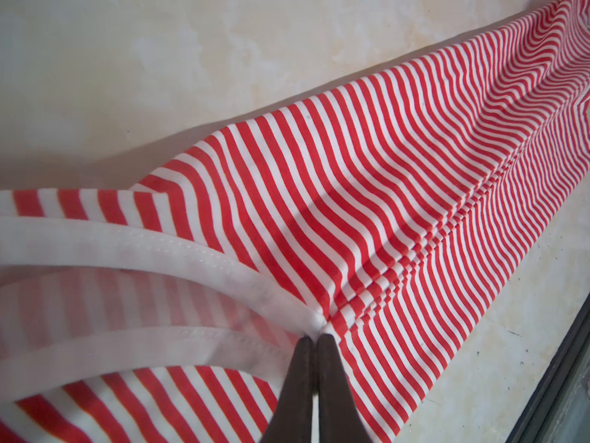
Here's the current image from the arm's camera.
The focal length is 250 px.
[INFO] point [25, 224] depth estimate: 0.081m
[INFO] measured distance point [18, 361] to point [578, 316]: 0.528m
[INFO] d(point [25, 224], point [576, 317]): 0.527m
[INFO] nearer to lens (point [578, 316] / point [18, 361]): point [18, 361]
[INFO] 3D distance between point [292, 157] and point [421, 366]: 0.164m
[INFO] point [576, 317] vs point [264, 386] nearer camera: point [264, 386]
[INFO] depth reading for point [421, 366]: 0.174m
